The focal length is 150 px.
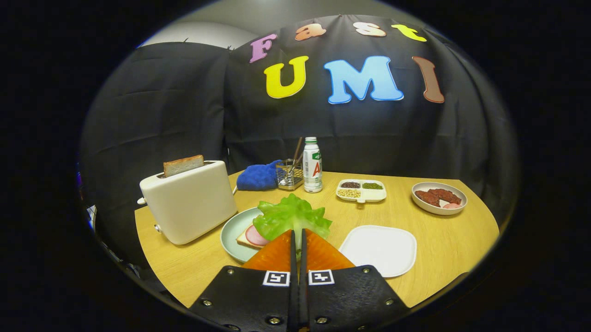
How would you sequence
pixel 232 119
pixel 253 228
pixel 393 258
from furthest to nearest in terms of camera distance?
pixel 232 119, pixel 253 228, pixel 393 258

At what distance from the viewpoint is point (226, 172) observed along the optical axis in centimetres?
35.0

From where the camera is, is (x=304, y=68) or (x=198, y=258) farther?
(x=304, y=68)

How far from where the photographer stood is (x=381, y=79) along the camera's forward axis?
0.490 metres

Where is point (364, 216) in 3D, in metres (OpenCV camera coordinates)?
(0.163, 0.128, 0.344)

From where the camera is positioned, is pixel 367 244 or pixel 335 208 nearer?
pixel 367 244

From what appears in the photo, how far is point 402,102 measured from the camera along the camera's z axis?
491 mm

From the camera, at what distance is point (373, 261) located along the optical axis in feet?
0.631

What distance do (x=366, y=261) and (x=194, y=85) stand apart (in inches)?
57.35

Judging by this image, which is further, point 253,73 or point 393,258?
point 253,73

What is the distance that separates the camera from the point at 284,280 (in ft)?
0.192

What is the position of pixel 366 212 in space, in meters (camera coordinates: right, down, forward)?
(0.176, 0.122, 0.360)

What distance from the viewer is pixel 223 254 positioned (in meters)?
0.232

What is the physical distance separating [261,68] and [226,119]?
0.536 metres

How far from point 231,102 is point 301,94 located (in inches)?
24.22

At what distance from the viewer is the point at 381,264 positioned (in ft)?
0.589

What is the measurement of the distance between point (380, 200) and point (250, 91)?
41.28 inches

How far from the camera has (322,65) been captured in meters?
0.603

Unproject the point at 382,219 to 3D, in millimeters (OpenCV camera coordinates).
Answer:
(202, 133, 314)

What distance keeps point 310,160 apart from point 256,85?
2.586 ft

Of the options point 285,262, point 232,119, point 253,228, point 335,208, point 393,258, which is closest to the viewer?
point 285,262

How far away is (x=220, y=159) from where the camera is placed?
1.109 metres

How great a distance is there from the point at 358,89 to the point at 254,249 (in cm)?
78.3
